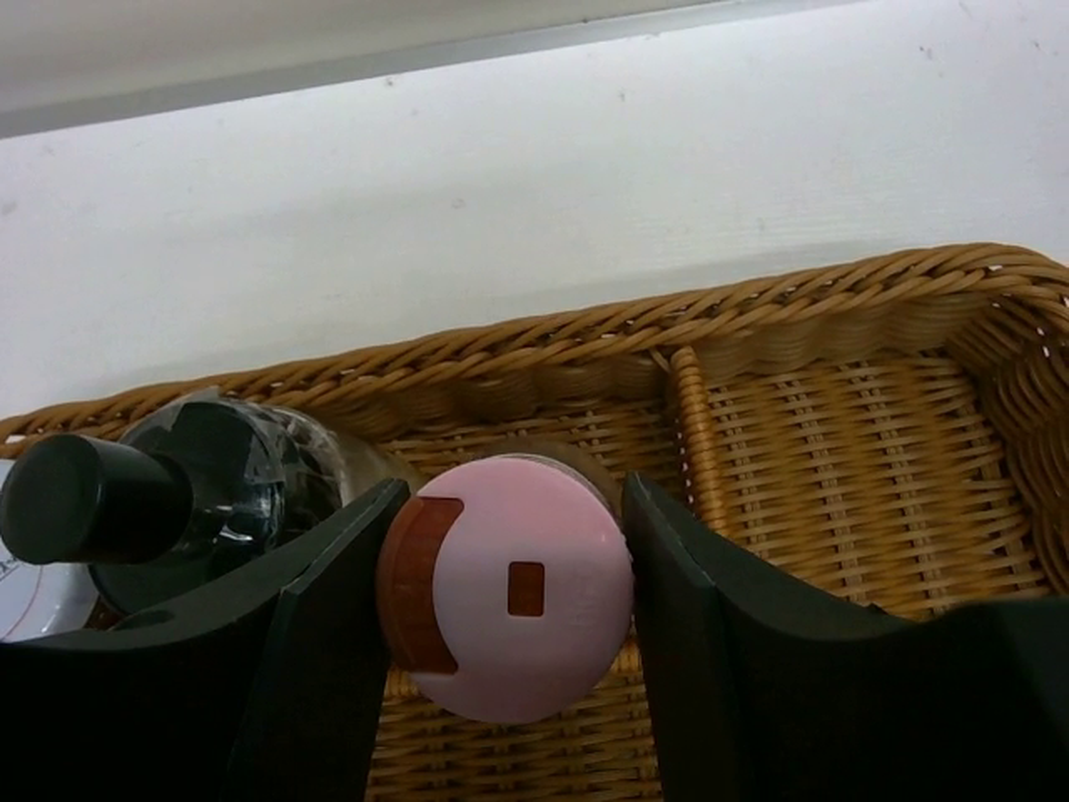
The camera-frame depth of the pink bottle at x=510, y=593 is 0.11 metres.
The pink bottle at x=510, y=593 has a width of 0.04 metres.
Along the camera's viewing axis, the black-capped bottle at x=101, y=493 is 0.12 metres out.
